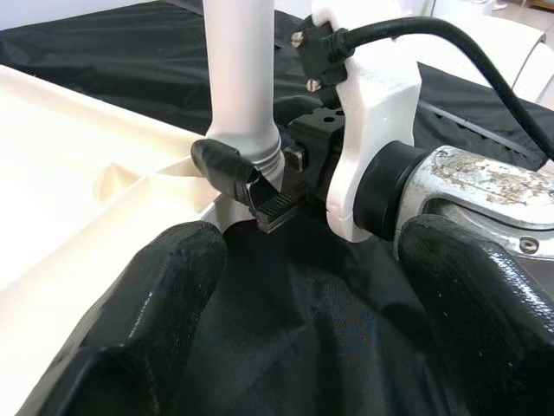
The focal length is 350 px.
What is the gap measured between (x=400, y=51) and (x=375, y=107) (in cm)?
3.1

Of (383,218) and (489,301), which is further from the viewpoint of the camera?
(383,218)

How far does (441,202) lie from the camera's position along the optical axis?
14.3cm

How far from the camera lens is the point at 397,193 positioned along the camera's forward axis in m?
0.152

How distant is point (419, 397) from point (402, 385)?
1.0cm

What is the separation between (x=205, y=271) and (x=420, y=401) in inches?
6.84

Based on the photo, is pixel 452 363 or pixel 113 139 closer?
pixel 452 363

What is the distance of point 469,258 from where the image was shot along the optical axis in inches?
2.72

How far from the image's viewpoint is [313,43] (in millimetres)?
143

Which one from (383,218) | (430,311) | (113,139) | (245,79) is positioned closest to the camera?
(430,311)

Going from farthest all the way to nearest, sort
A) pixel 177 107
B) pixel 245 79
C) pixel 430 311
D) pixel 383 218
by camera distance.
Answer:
pixel 177 107 → pixel 245 79 → pixel 383 218 → pixel 430 311

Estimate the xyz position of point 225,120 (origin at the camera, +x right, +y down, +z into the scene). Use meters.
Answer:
(-0.036, -0.055, 0.227)

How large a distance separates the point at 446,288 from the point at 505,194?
2.93 inches

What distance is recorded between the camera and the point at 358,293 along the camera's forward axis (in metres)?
0.242

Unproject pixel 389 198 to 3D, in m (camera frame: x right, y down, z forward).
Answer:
(0.047, -0.004, 0.153)

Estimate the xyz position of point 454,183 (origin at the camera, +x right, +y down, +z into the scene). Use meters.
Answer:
(0.067, -0.009, 0.137)

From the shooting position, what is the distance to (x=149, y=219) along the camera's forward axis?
22.9cm

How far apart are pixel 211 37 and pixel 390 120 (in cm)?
12.0

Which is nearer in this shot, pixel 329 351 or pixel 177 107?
pixel 329 351

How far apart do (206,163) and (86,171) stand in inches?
4.67

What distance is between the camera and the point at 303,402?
0.190m

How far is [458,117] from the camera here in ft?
1.505

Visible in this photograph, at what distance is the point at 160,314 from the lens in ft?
0.201
